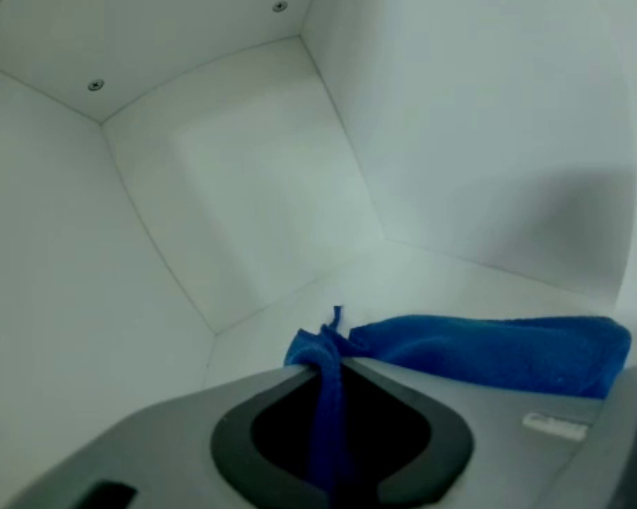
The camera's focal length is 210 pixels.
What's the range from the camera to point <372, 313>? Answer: 175 millimetres.
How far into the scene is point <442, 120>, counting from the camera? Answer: Roughly 123 millimetres.
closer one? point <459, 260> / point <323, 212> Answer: It looks like point <459, 260> is nearer.
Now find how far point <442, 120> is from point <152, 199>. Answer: I get 280 millimetres.
